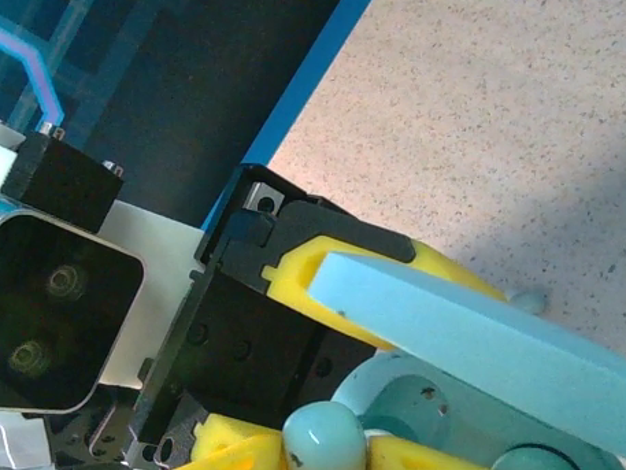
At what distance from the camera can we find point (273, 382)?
16.2cm

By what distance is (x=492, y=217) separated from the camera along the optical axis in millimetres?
392

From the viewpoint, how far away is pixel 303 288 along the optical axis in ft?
0.390

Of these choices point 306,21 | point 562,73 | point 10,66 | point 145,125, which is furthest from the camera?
point 306,21

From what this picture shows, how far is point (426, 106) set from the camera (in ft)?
1.582

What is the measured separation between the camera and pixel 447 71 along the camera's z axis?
48.0cm

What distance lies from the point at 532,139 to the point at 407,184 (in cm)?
10.9

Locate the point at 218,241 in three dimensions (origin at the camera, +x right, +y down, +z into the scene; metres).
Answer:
(-0.026, 0.002, 0.146)

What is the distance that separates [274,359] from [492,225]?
0.898 ft

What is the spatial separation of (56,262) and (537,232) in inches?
12.88

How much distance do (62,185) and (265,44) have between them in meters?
0.572

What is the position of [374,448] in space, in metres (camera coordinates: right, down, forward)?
(0.010, 0.034, 0.082)

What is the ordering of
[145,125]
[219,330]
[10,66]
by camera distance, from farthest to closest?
[145,125] > [10,66] > [219,330]

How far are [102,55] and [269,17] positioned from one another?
0.636 feet

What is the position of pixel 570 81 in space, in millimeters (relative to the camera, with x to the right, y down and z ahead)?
(186, -110, 388)

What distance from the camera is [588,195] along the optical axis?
0.346m

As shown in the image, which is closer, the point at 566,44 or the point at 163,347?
the point at 163,347

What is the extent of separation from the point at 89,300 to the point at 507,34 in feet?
1.417

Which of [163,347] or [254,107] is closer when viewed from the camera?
[163,347]

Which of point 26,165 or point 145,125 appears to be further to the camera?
point 145,125

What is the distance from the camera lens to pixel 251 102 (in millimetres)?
673

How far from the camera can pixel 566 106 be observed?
1.256 feet

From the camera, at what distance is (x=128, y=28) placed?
57.0cm
